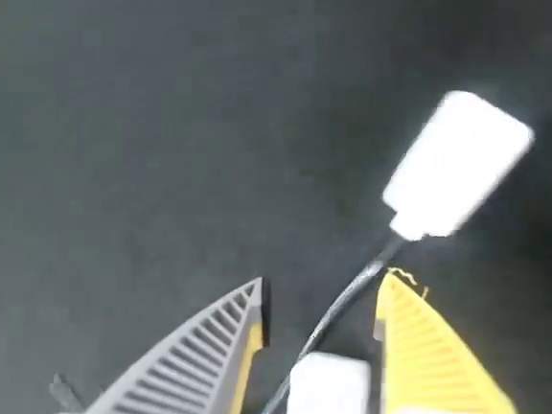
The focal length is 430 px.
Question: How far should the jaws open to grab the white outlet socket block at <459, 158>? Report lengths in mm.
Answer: 39 millimeters

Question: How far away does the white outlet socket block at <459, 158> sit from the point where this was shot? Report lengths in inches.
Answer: 7.2 inches

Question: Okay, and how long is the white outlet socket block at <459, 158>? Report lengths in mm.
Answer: 65 millimeters

